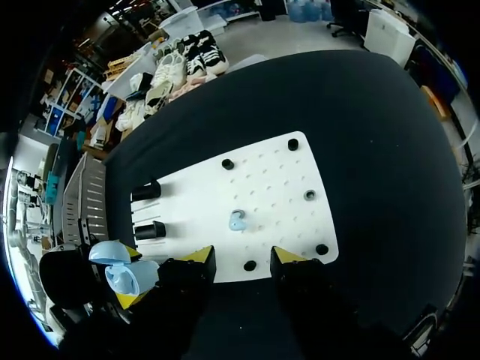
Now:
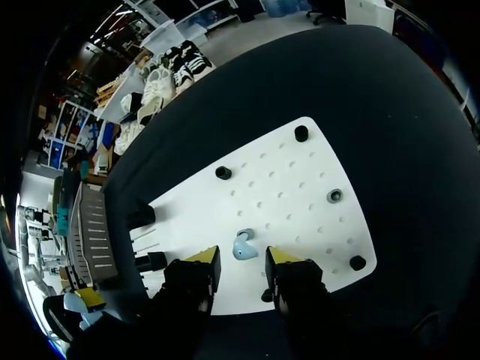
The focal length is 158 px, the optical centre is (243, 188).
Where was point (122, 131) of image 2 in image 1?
[127, 108]
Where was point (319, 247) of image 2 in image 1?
[293, 231]
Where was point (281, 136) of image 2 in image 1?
[277, 144]
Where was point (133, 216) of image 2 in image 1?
[143, 189]
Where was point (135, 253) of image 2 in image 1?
[133, 223]
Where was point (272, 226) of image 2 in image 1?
[259, 211]
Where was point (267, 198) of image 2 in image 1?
[258, 189]
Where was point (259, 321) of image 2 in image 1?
[238, 291]
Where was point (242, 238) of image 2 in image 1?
[236, 215]
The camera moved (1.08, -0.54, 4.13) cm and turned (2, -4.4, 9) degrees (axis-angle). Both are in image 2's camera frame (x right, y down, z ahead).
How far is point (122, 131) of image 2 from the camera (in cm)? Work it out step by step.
Match in image 1: (127, 108)
Lens distortion: too large to triangulate
Depth: about 67.9 cm
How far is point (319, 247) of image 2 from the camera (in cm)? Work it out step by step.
Match in image 1: (293, 231)
Lens distortion: too large to triangulate
Depth: about 11.3 cm
